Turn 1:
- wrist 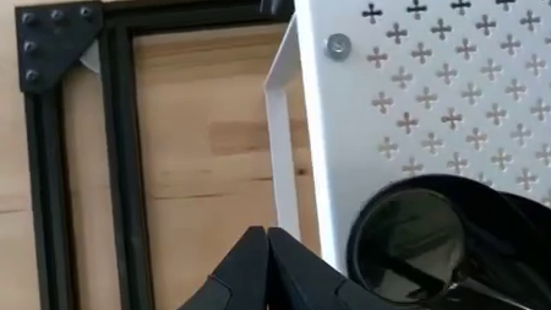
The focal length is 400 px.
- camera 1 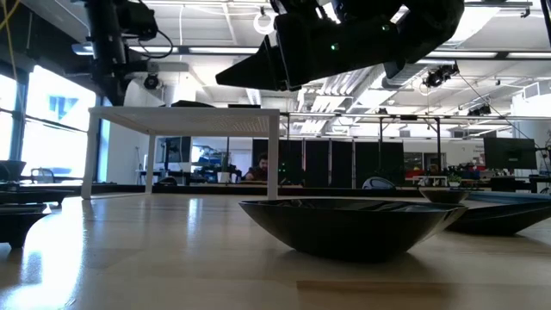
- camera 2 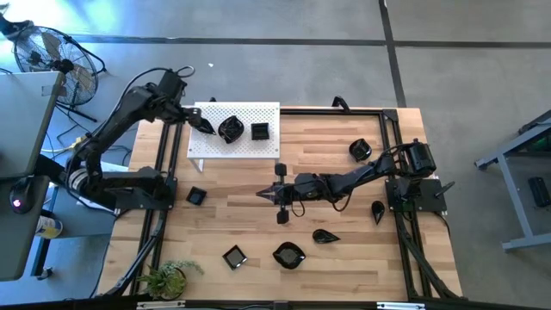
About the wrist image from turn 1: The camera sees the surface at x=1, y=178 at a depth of 26 centimeters.
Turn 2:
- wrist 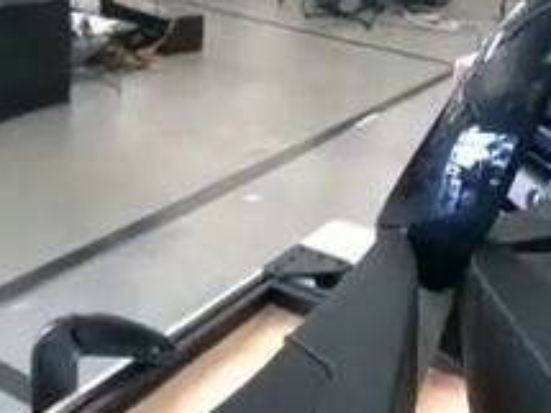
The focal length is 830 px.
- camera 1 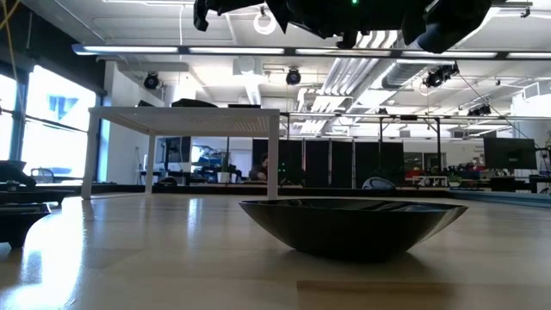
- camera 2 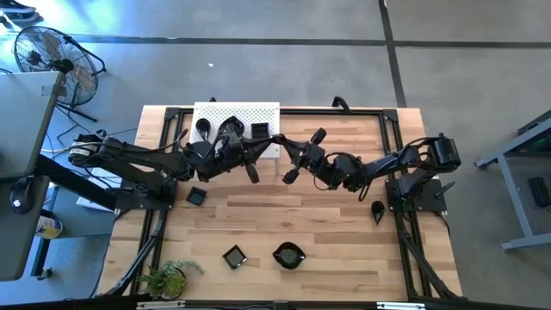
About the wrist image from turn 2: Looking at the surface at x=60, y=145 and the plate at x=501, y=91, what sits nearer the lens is the plate at x=501, y=91.
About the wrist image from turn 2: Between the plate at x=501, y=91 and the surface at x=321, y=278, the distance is 67 centimeters.
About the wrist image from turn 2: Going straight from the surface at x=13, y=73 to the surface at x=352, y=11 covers 290 centimeters.
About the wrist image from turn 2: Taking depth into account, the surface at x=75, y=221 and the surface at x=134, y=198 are 26 centimeters apart.
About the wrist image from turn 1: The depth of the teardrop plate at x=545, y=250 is 13 centimeters.
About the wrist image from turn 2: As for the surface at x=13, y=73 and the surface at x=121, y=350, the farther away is the surface at x=13, y=73.
